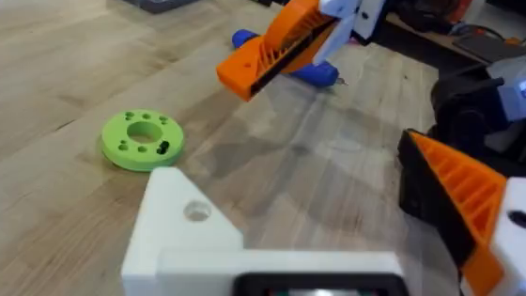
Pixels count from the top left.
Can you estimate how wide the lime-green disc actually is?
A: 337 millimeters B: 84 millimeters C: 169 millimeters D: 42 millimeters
B
